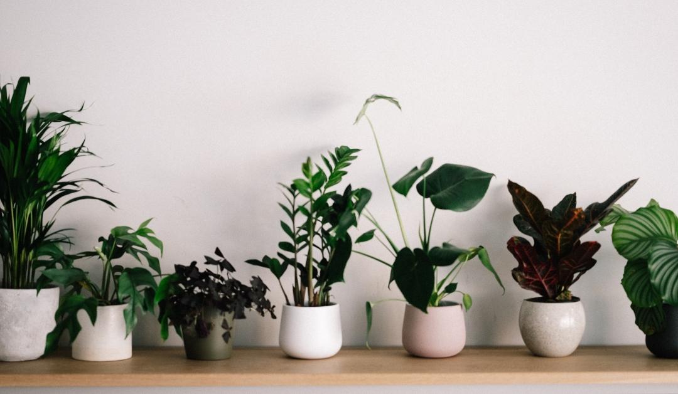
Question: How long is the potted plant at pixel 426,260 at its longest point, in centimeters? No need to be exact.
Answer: 58 centimeters

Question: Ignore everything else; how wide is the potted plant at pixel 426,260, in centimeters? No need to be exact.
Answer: 28 centimeters

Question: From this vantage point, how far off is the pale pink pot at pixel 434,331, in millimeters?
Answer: 1953 millimeters

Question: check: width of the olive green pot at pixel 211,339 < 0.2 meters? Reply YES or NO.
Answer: YES

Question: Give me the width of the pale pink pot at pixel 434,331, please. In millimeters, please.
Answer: 140 millimeters

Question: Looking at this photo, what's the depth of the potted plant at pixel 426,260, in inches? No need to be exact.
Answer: 72 inches

